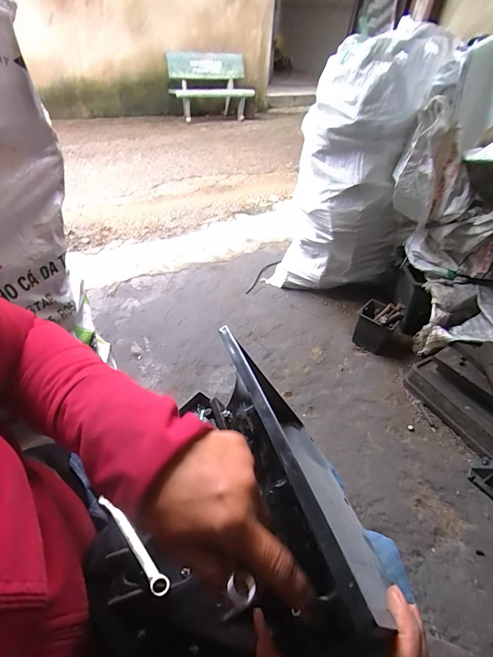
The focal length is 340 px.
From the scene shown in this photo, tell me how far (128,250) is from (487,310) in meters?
1.629

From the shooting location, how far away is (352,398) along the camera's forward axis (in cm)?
106.5

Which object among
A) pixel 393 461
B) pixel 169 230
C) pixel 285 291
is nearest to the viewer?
pixel 393 461

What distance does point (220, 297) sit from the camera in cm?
140.5

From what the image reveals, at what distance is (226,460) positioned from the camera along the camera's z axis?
23.0 cm

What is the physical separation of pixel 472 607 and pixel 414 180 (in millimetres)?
1069

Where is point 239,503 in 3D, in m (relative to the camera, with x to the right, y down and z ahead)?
(-0.004, 0.106, 0.207)

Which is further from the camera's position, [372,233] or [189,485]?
[372,233]

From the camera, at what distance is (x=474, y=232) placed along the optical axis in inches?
40.43

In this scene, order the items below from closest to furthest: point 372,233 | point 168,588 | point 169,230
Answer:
1. point 168,588
2. point 372,233
3. point 169,230

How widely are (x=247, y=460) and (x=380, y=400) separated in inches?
37.00

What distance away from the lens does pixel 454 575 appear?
2.421ft

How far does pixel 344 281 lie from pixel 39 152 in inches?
43.29

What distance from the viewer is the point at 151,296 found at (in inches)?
55.07

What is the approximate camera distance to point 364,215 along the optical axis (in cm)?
116.7

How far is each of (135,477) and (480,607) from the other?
871mm

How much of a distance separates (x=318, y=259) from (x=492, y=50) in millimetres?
970

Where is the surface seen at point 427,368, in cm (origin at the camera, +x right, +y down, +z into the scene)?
(57.1, 12.6, 108.0)

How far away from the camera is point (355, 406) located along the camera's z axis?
1.039 meters

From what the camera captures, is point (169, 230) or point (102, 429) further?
point (169, 230)

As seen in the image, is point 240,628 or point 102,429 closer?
point 102,429

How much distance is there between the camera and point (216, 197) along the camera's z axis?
106.78 inches

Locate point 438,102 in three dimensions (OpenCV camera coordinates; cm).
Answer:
(55.8, -65.6, 99.6)
